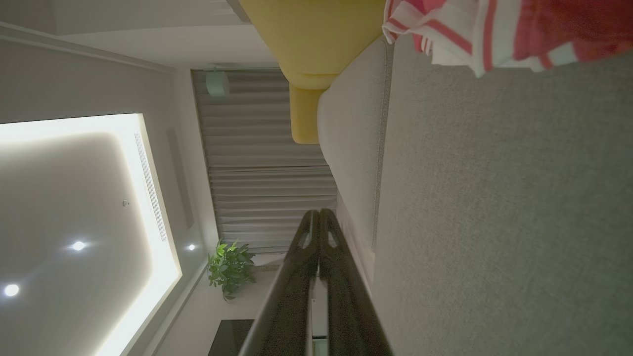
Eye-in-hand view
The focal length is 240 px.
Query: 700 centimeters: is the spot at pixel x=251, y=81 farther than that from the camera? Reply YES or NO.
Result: NO
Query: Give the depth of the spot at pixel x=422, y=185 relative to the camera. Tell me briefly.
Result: Around 25 centimeters.
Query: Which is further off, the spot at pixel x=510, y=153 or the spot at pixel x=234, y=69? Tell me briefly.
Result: The spot at pixel x=234, y=69 is further away.
